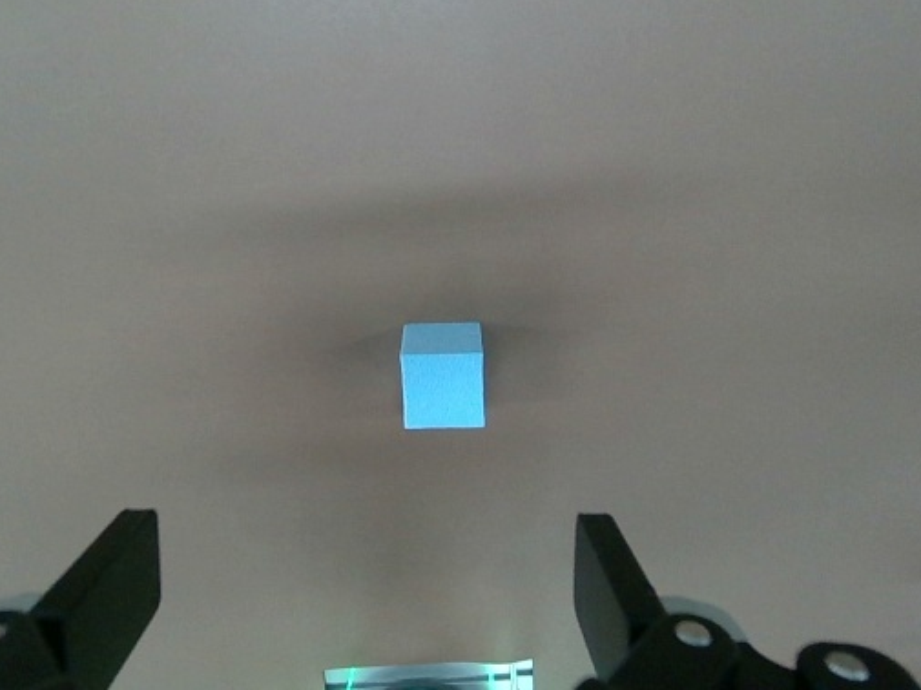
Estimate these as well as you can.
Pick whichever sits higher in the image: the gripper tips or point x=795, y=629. the gripper tips
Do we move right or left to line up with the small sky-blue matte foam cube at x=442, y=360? right
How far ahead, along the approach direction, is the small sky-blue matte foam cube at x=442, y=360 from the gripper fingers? 337 mm
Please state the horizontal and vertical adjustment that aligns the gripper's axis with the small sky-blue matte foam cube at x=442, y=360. right 30 mm; down 39 mm
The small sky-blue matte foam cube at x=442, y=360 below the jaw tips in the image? no
